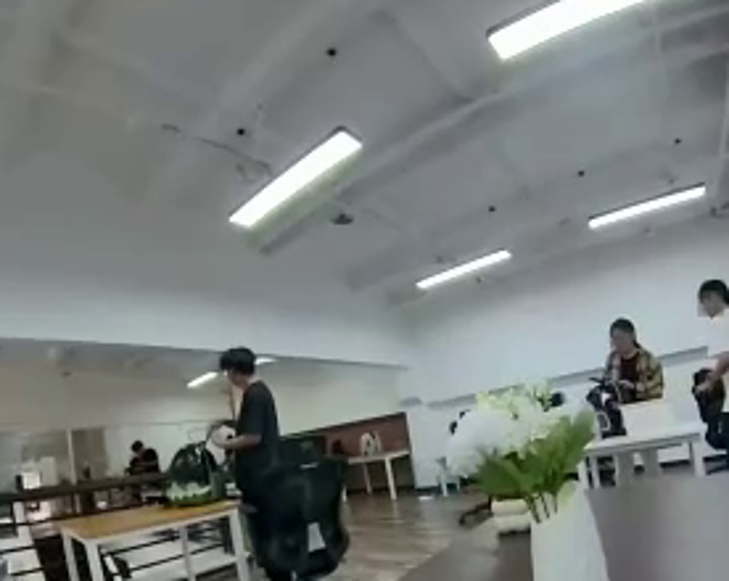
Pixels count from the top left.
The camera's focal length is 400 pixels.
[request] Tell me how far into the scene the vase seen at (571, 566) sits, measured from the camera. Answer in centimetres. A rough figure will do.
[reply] 24
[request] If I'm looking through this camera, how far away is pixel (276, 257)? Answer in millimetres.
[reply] 4873
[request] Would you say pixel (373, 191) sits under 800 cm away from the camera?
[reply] Yes.
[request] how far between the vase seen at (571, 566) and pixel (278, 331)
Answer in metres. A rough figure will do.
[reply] 4.45
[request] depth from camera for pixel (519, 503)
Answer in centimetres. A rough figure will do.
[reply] 78
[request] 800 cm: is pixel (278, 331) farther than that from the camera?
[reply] No.
